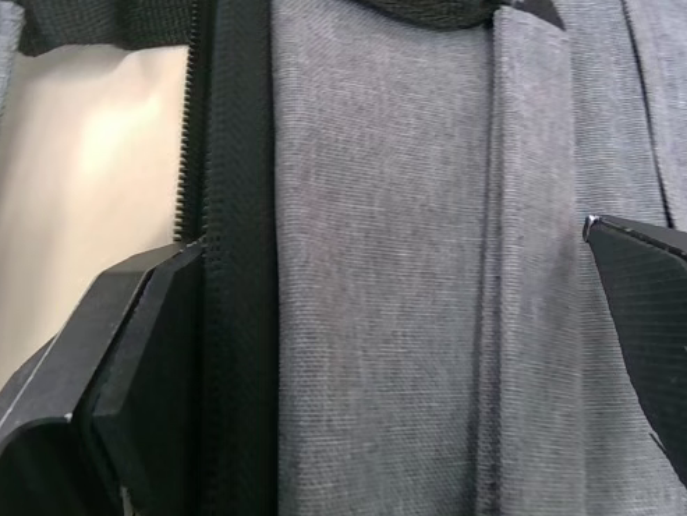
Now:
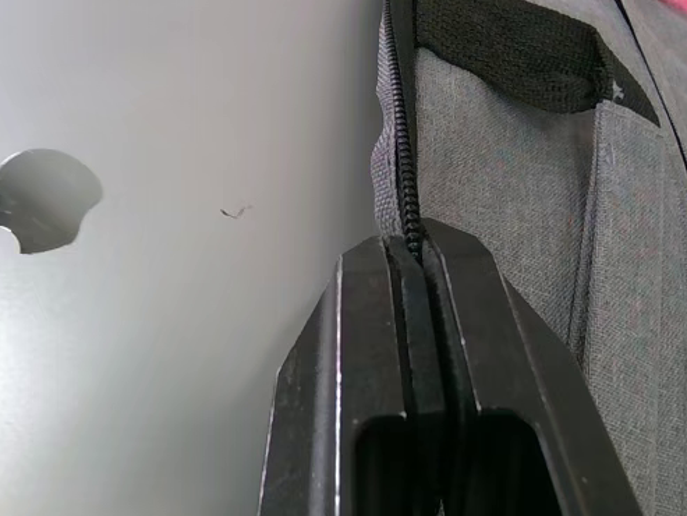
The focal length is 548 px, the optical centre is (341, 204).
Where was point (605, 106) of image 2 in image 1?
moved
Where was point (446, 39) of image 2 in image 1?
moved
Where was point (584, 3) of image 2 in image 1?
out of view
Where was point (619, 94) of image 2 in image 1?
moved
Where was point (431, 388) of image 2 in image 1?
on the gripper
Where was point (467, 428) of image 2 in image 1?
on the gripper
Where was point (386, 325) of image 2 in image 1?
on the gripper
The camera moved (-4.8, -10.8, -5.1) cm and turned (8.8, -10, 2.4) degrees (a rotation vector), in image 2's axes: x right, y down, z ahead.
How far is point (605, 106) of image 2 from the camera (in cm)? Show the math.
In image 1: it moved, so can't triangulate
Estimated depth ~ 13.1 cm
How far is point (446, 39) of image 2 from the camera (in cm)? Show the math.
In image 1: it moved, so can't triangulate
Estimated depth ~ 13.1 cm
